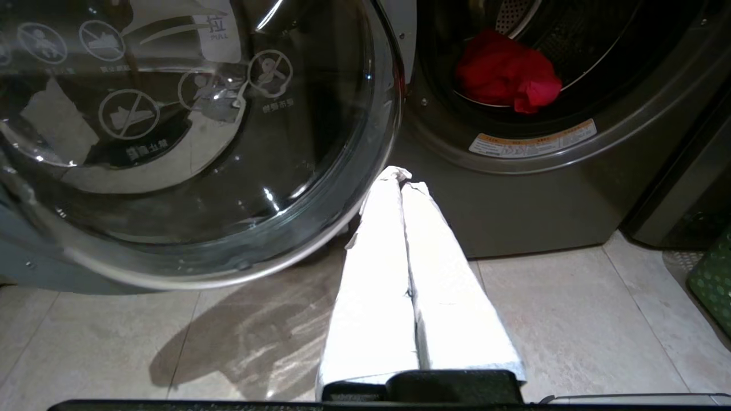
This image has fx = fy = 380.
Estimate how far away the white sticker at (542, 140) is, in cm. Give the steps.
Physical span ≈ 24.1 cm
Opposite edges: (469, 150), (596, 133)
Apparent span = √((596 - 469)² + (150 - 133)²) = 128 px
Depth = focal length · physical span / apparent span = 380 · 24.1 / 128 = 71.5 cm
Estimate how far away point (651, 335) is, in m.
0.772
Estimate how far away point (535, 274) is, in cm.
88.0
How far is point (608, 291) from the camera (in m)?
0.847
